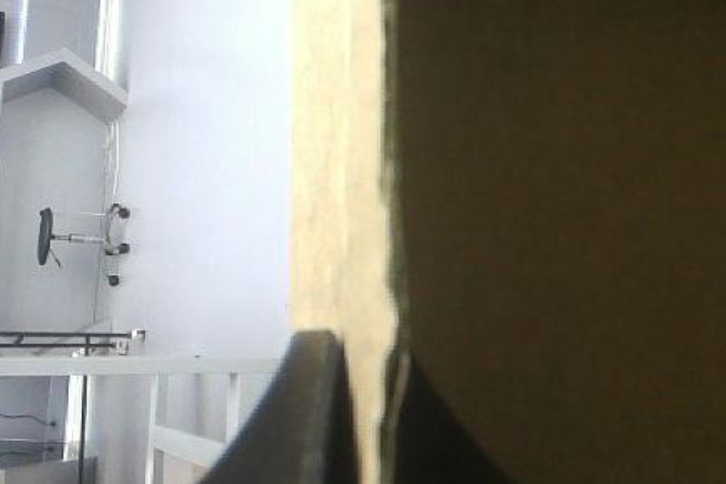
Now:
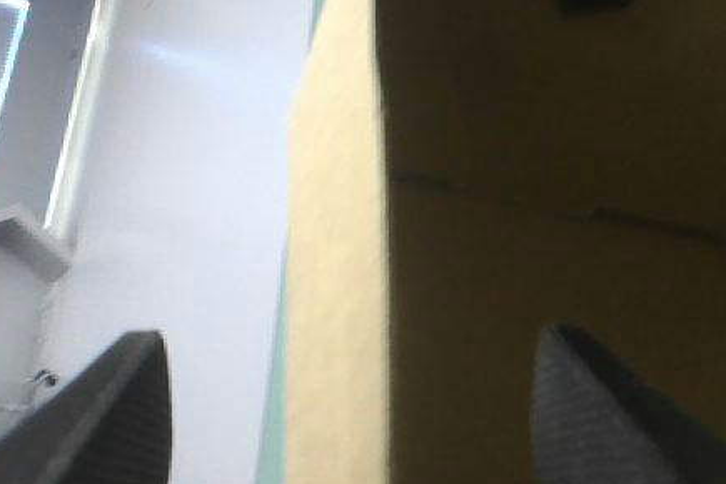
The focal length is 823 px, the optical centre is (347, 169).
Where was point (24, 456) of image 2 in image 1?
on the gripper
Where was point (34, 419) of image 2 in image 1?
on the gripper
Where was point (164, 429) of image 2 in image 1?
on the gripper
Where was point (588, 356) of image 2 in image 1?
on the gripper
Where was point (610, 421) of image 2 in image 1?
on the gripper
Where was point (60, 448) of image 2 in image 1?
on the gripper
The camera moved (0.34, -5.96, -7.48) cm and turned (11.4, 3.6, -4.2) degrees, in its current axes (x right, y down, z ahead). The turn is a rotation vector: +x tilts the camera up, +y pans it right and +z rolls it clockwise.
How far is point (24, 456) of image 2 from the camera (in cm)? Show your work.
Match in image 1: it moves with the camera, so can't triangulate
Estimated depth: about 8.2 cm
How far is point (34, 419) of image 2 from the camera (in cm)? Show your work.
Match in image 1: it moves with the camera, so can't triangulate
Estimated depth: about 9.0 cm
